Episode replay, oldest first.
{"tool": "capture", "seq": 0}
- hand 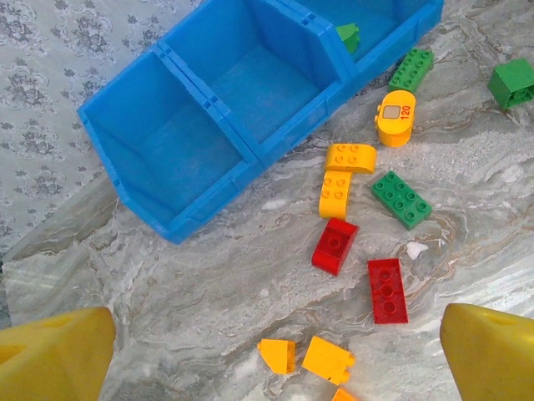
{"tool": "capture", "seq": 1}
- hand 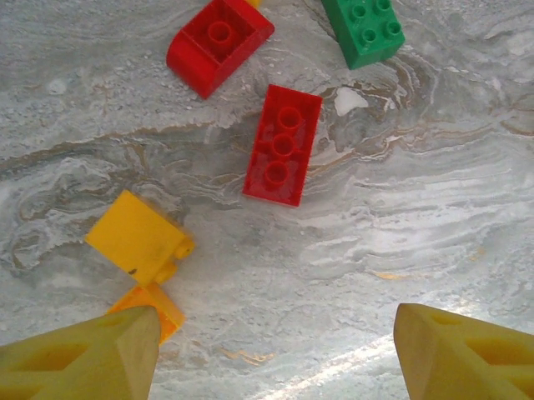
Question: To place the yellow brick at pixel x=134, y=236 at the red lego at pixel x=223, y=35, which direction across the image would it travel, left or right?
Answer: Right.

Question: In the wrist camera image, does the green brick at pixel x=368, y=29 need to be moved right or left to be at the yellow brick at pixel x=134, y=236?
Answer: Left.

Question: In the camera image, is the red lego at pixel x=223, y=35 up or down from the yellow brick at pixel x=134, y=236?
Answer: Up.

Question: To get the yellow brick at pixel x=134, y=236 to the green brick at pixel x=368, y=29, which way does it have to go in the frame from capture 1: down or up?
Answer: Up.

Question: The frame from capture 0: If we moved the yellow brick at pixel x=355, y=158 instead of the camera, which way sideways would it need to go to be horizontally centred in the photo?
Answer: Left.

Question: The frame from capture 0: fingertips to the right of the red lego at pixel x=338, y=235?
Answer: No.

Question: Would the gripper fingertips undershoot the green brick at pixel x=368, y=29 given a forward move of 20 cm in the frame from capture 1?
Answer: No.

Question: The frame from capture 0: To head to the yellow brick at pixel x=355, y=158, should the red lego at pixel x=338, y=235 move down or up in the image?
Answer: Up.

